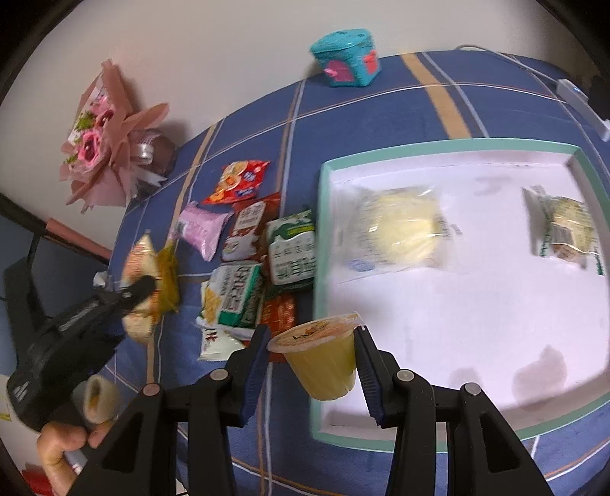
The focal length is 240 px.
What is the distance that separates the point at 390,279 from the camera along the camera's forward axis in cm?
17.3

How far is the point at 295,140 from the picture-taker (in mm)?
276

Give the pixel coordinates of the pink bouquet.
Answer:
[102,145]

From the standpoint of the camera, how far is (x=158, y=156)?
0.43 meters

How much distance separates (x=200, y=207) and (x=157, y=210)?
193 millimetres

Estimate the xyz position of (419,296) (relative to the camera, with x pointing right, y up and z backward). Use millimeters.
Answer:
(81, -21, -159)

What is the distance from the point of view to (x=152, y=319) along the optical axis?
167mm

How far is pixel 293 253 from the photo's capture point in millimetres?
188

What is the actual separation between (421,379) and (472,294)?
0.11 meters

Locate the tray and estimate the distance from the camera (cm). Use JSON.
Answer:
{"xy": [323, 237], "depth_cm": 17.9}

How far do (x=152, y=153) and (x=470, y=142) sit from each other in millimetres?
517

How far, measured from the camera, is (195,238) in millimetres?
263

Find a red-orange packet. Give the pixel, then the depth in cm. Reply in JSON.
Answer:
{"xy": [238, 181], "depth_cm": 24.9}

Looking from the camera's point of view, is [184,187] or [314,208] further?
[184,187]

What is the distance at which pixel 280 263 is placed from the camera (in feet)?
0.61

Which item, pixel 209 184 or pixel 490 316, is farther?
pixel 209 184

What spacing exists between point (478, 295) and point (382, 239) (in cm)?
8.5

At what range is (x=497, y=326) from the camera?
0.12 m

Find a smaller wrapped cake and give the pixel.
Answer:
[564,228]

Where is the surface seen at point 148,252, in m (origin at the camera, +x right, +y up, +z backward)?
(-0.155, 0.015, -0.188)

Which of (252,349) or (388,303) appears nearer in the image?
(252,349)

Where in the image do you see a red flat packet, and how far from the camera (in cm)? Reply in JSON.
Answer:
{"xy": [280, 309], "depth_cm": 19.9}

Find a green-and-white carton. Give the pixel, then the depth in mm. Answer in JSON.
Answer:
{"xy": [291, 248], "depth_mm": 190}
